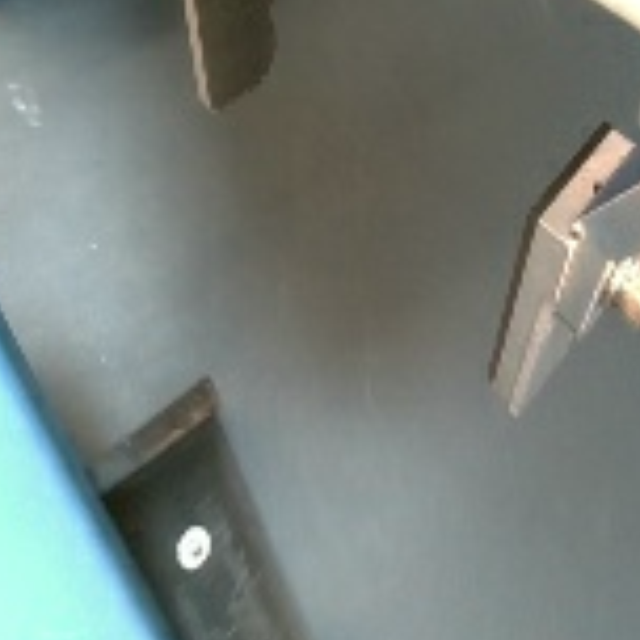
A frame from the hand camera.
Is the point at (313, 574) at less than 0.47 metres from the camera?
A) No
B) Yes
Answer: B)
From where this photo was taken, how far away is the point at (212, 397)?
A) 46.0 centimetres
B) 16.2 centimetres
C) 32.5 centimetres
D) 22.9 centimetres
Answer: B)
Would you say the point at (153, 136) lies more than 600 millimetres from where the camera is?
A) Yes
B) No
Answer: B)
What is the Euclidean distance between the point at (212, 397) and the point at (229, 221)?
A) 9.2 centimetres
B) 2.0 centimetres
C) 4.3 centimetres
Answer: A)
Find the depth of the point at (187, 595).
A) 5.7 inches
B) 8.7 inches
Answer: B)
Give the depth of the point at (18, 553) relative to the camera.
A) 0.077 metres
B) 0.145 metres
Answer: B)
